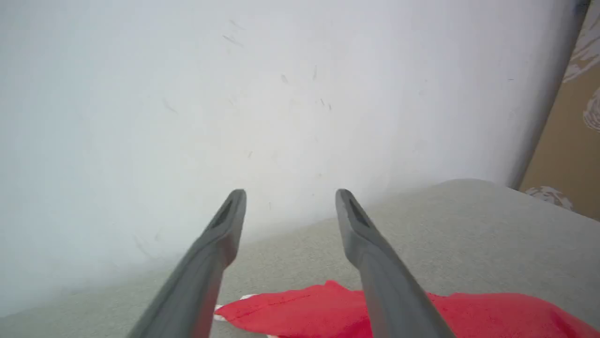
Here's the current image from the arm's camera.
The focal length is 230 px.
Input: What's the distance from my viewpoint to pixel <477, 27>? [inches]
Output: 21 in.
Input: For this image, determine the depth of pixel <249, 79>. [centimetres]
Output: 39 cm.
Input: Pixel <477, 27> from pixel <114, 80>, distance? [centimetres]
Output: 76 cm.
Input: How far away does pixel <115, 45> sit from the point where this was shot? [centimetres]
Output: 31 cm.
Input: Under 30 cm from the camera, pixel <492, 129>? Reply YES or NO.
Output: NO.
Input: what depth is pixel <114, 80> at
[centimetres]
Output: 33 cm.
